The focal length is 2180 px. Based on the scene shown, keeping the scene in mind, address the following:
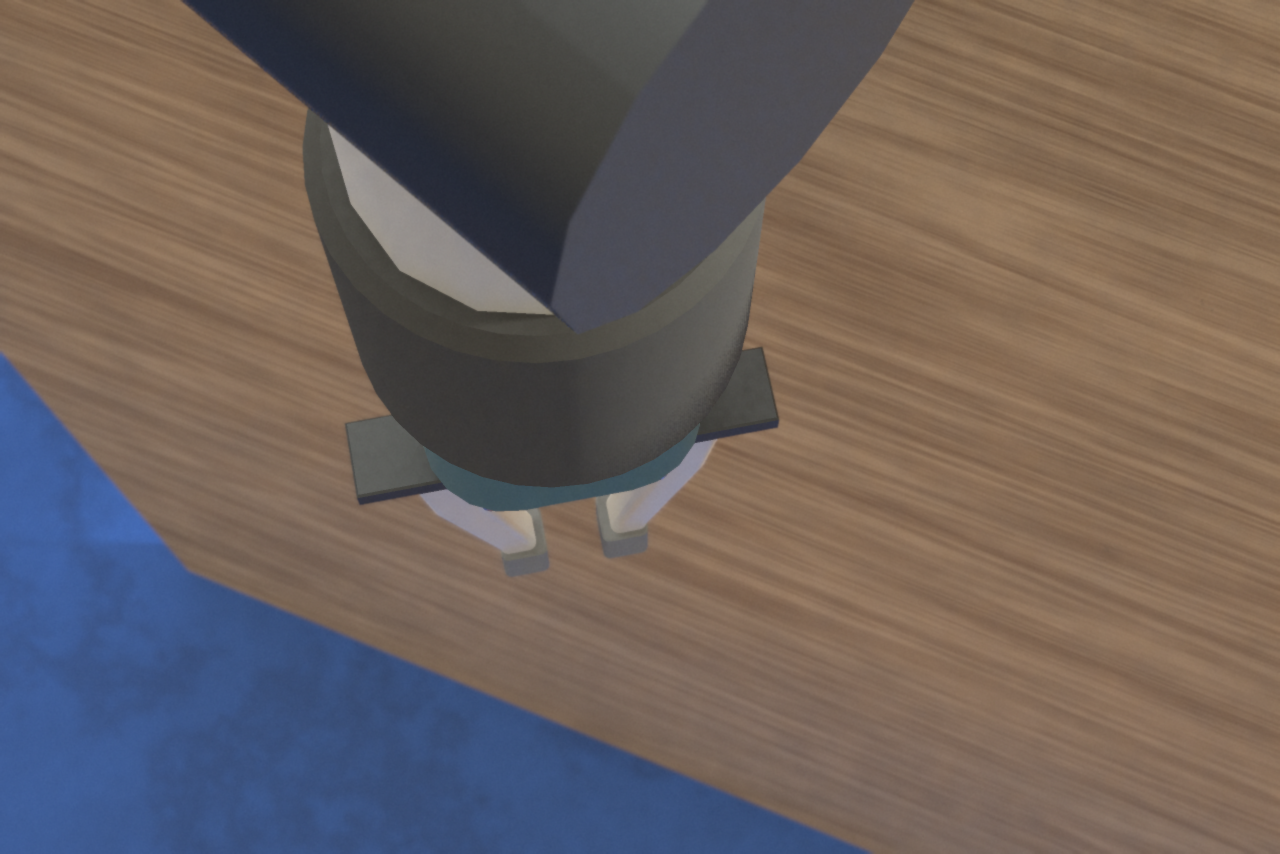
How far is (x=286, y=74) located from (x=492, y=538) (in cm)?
25.8

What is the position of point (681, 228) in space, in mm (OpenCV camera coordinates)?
(5, -24, 258)

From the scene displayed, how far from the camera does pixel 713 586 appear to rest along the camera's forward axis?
94.1cm

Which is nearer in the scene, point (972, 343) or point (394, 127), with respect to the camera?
point (394, 127)

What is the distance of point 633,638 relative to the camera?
111.6 cm

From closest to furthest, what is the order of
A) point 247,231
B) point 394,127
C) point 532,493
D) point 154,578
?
point 394,127 < point 532,493 < point 247,231 < point 154,578

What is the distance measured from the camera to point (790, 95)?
0.257 m

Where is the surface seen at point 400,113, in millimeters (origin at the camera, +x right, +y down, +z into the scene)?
(-25, -33, 231)

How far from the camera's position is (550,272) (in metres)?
0.232

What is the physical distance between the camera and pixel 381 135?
0.238 metres

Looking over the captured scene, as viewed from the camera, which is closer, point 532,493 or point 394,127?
point 394,127

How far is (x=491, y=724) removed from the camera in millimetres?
1489

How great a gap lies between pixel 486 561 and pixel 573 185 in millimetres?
872

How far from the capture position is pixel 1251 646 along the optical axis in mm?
717

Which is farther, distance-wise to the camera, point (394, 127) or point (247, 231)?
point (247, 231)

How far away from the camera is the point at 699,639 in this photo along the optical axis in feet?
3.456

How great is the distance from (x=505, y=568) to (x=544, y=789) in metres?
0.982

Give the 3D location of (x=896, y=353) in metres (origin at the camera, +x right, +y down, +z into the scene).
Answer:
(0.071, -0.020, 0.602)

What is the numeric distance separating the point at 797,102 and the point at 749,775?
1139 mm

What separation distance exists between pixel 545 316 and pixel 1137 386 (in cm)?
28.3

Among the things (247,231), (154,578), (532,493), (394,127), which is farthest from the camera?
(154,578)

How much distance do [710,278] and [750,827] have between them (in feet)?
3.906

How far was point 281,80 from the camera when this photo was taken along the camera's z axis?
0.810ft
